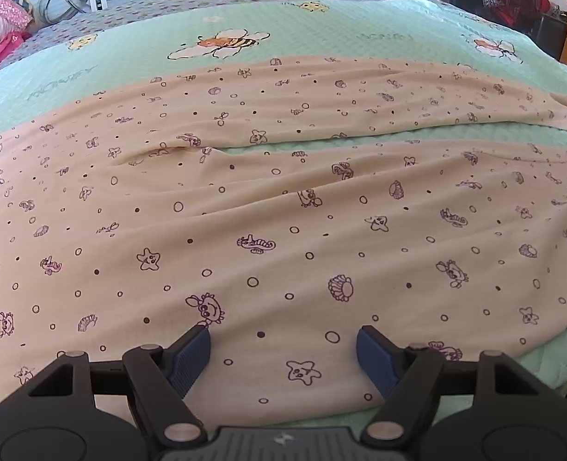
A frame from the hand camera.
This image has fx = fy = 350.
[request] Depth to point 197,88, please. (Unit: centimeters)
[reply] 34.1cm from the camera.
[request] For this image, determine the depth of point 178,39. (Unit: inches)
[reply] Maybe 20.3in.
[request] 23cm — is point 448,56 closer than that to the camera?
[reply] no
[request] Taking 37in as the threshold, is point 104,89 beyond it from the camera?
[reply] no
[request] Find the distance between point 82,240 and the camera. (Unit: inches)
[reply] Approximately 7.5in.
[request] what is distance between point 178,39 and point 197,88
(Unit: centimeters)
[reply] 26.9cm or so.
